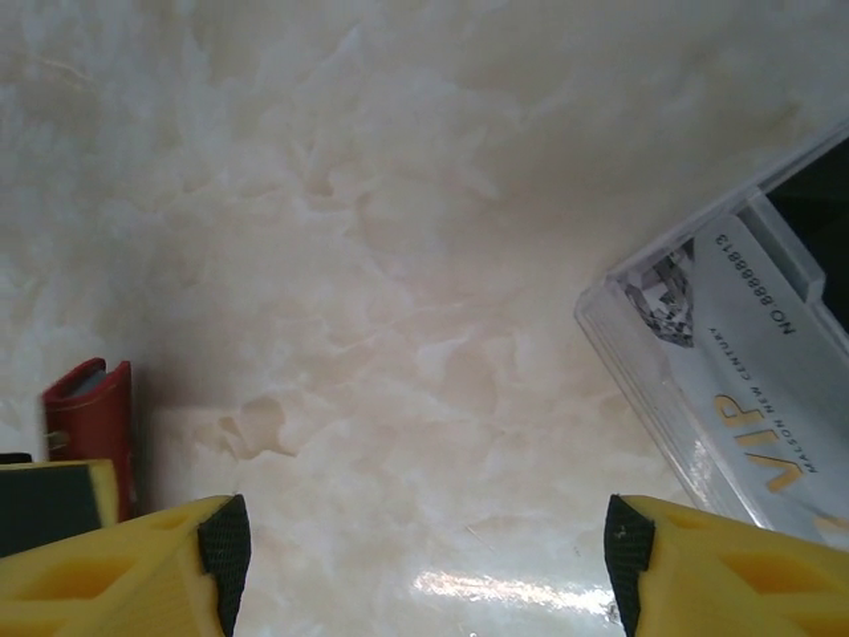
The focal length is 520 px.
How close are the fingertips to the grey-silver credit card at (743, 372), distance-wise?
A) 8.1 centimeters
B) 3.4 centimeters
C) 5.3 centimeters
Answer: A) 8.1 centimeters
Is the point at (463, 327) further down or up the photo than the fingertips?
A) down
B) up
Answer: B) up
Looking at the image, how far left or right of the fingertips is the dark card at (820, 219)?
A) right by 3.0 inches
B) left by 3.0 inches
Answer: A) right by 3.0 inches
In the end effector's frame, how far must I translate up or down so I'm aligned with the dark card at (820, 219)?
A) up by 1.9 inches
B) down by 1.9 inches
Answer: A) up by 1.9 inches
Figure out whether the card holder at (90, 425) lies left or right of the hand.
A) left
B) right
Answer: A) left
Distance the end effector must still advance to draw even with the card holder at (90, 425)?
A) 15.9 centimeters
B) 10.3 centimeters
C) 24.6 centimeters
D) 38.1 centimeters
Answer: B) 10.3 centimeters
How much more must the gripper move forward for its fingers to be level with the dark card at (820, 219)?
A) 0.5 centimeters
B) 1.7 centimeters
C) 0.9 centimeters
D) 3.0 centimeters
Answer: D) 3.0 centimeters
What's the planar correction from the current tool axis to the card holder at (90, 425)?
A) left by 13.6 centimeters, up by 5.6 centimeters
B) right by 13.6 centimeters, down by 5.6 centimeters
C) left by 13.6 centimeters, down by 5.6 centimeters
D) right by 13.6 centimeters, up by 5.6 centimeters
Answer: C) left by 13.6 centimeters, down by 5.6 centimeters
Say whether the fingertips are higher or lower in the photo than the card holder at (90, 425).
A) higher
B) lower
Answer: B) lower
